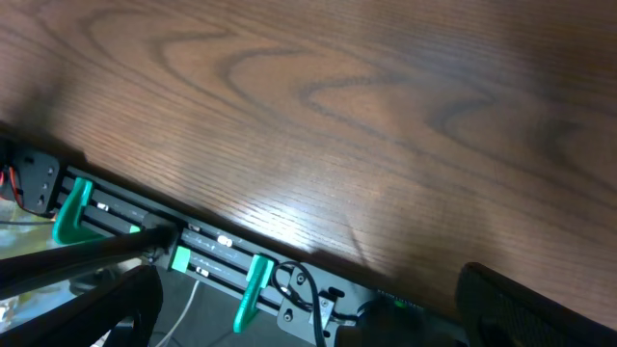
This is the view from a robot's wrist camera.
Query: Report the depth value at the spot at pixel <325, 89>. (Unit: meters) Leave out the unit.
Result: 0.328
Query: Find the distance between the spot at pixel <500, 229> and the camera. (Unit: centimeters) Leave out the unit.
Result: 28.8
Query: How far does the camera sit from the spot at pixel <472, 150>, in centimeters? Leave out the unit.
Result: 29.6
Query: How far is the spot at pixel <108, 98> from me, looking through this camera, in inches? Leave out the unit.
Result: 15.1
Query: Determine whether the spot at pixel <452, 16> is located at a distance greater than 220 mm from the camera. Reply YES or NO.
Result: YES
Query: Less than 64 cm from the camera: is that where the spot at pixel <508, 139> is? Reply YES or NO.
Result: YES
